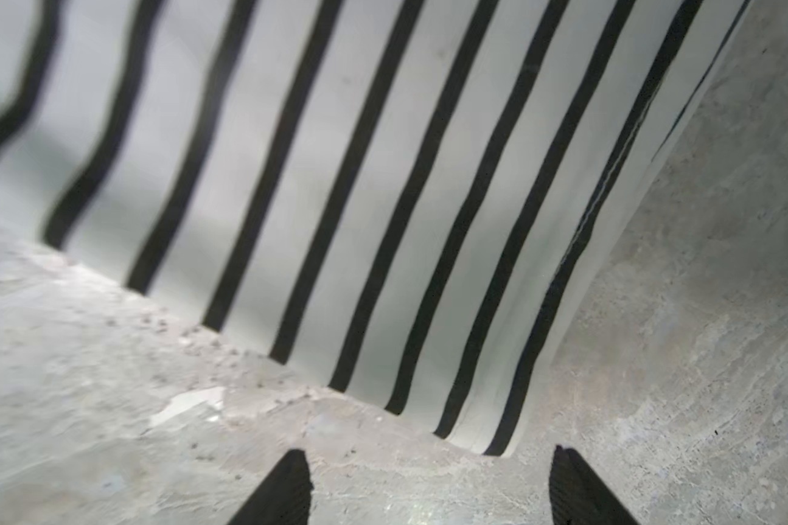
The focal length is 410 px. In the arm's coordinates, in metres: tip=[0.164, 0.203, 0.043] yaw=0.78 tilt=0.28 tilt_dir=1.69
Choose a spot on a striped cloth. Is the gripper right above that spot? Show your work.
Striped cloth: pixel (333, 102)
Spot straight below the gripper: (401, 373)
Offset right in the picture: about -0.016 m
Offset up in the picture: about 0.078 m
Picture right, in the arm's axes = (cos(yaw), sin(yaw)) = (cos(0.78), sin(0.78)) = (0.711, 0.703)
Picture up, in the arm's axes = (-sin(yaw), cos(yaw)) = (-0.703, 0.711)
Move = offset right * picture right + offset up * picture up = -0.016 * (0.711, 0.703) + 0.078 * (-0.703, 0.711) = (-0.066, 0.044) m
Target = tip + move = (0.164, 0.203) + (-0.066, 0.044) = (0.098, 0.247) m
Distance to move = sqrt((-0.066)^2 + 0.044^2) = 0.079 m
Lined up (within 0.02 m)? 0.079 >= 0.02, so no
